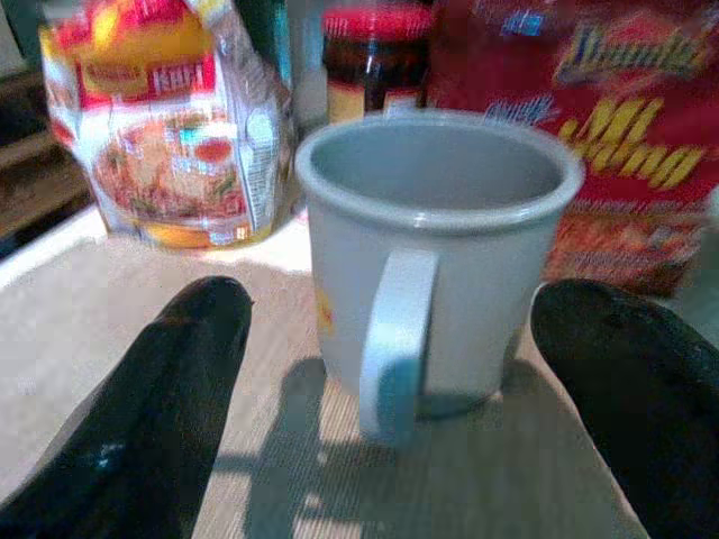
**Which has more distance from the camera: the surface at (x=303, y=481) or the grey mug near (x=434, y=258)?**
The surface at (x=303, y=481).

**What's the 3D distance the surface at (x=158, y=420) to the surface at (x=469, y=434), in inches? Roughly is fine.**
4 in.

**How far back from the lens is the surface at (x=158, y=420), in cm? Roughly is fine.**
6 cm.

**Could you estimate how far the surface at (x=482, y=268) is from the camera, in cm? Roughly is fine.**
11 cm.

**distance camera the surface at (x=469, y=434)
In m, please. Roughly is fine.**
0.14 m.

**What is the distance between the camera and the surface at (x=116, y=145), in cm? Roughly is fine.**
21 cm.

